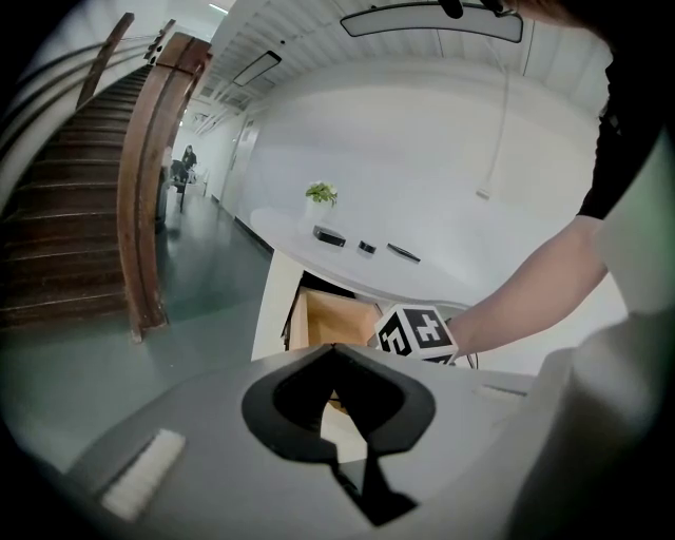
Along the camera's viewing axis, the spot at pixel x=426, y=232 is 0.96 m out.
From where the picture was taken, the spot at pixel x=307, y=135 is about 1.47 m away.
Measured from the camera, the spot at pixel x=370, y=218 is 1.18 m away.
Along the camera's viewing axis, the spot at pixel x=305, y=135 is 1.49 m out.
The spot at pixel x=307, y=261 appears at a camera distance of 0.21 m.
